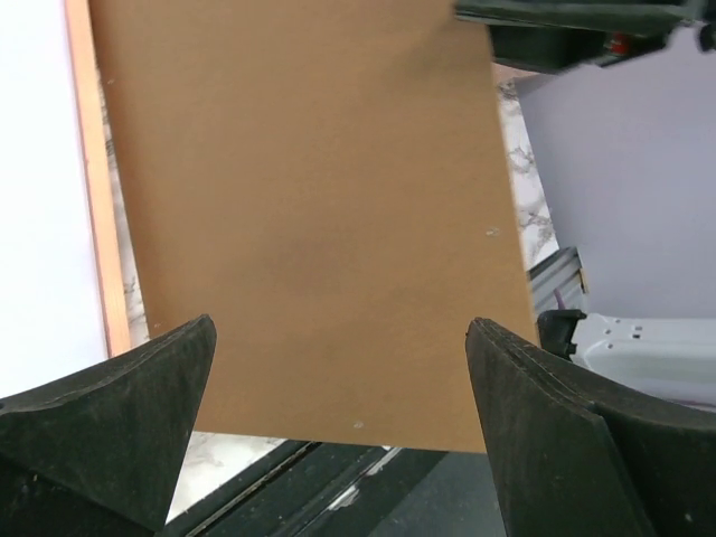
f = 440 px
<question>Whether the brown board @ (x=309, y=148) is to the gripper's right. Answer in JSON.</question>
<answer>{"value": false}</answer>
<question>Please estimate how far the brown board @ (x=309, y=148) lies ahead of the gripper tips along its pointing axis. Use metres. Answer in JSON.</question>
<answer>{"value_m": 0.14}</answer>
